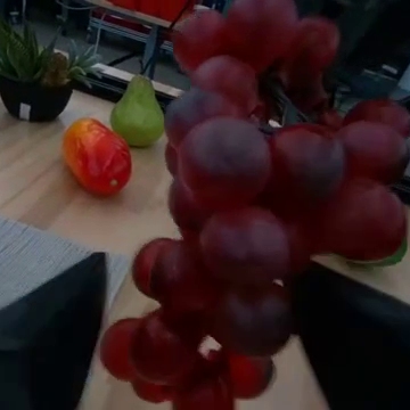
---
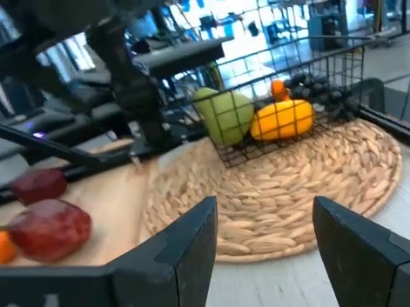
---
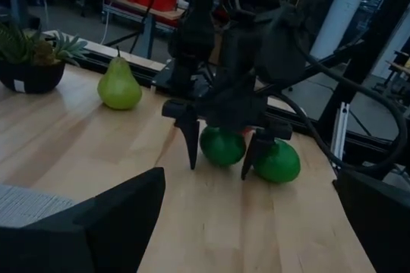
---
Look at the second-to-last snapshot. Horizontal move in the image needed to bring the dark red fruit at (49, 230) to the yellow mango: right.
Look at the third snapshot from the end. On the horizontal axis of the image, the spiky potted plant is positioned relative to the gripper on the left.
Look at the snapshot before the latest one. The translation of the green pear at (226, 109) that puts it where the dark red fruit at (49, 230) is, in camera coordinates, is 0.20 meters left, 0.15 meters down and 0.06 meters back.
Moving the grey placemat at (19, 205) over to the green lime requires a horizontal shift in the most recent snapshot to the right.
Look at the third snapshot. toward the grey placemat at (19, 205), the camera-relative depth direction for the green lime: closer
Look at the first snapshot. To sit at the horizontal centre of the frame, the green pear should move right.
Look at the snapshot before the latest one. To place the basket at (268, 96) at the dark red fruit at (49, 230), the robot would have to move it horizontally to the left in the image.
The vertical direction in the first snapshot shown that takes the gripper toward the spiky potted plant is up.
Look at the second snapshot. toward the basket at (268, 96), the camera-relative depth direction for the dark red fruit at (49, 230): farther
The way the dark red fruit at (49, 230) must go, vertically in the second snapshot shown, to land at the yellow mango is up.
